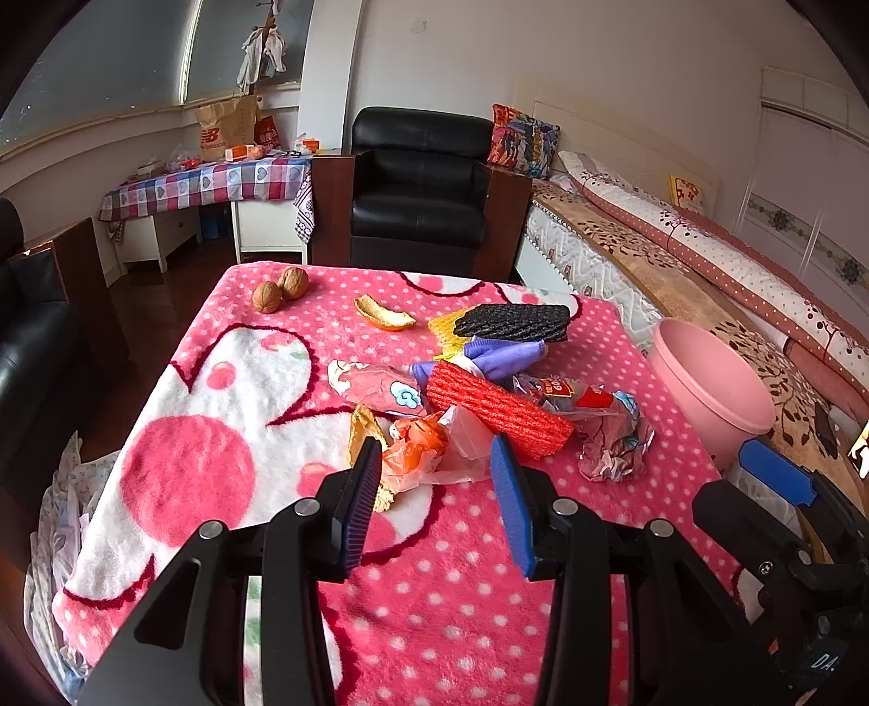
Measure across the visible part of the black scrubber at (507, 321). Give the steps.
Physical span ≈ 9.3 cm
Edge pixels: (456, 321), (568, 323)
Span in pixels = sqrt((568 - 456)^2 + (323 - 321)^2) = 112 px
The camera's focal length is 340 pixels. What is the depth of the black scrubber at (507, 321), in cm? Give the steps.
Distance from the camera = focal length * physical span / span in pixels = 340 * 9.3 / 112 = 28.2 cm
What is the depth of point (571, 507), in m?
0.076
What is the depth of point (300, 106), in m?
1.375
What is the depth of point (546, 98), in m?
1.399
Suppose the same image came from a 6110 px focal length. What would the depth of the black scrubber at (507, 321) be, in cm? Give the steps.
Distance from the camera = focal length * physical span / span in pixels = 6110 * 9.3 / 112 = 507.3 cm
